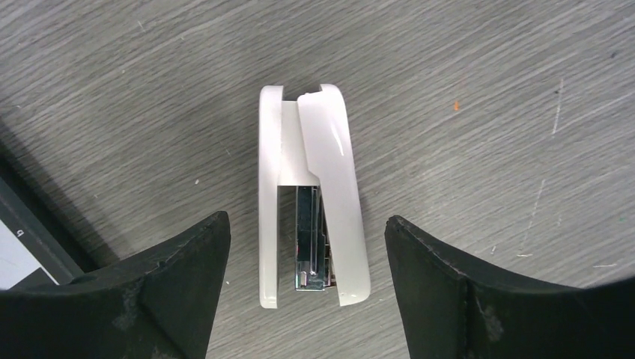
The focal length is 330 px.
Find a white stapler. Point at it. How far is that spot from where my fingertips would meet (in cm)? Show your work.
Where the fingertips would meet: at (307, 222), depth ≈ 14.9 cm
White stapler: at (305, 149), depth ≈ 13.8 cm
Forward = object depth - fingertip depth = 13.8 - 14.9 = -1.1 cm
Right of the fingertips ≈ -0.1 cm
Down from the fingertips ≈ -3.2 cm
Straight-line distance = √(forward² + right² + down²) = √((-1.1)² + (-0.1)² + (-3.2)²) = 3.4 cm
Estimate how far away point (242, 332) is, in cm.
18.0
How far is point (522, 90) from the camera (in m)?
0.16
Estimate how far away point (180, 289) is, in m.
0.09
